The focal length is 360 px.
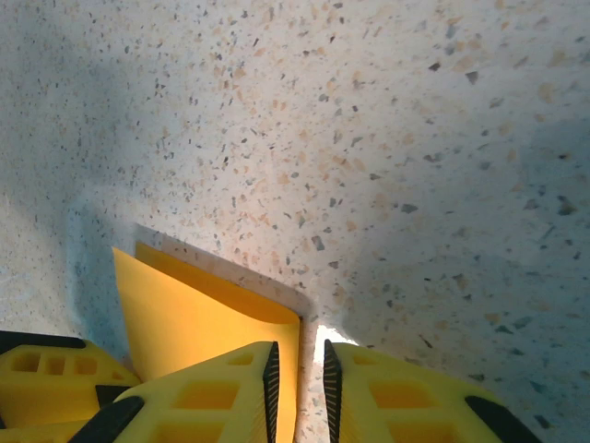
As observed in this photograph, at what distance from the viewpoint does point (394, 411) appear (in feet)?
0.191

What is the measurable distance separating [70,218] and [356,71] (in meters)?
0.187

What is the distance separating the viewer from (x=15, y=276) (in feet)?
0.915

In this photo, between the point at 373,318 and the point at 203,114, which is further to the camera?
the point at 203,114

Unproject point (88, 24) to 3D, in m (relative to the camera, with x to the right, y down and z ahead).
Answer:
(-0.099, -0.096, 0.170)

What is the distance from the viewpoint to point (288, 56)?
103 millimetres

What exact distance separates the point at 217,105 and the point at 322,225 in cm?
5.7

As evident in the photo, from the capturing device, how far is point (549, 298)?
0.235ft

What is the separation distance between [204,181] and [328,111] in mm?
56

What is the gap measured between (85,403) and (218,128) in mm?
134

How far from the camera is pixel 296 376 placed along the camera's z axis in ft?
0.368

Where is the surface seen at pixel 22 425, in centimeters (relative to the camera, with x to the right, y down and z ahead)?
(-11.4, 8.4, 15.0)

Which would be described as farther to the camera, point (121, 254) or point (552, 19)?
point (121, 254)

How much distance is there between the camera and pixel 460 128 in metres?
0.078

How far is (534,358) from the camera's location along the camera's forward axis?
0.075 meters

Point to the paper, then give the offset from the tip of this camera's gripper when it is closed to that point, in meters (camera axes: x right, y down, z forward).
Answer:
(185,315), offset (-0.044, 0.000, 0.045)

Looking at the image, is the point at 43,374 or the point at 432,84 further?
the point at 43,374

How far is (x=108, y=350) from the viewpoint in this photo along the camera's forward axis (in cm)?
19.4
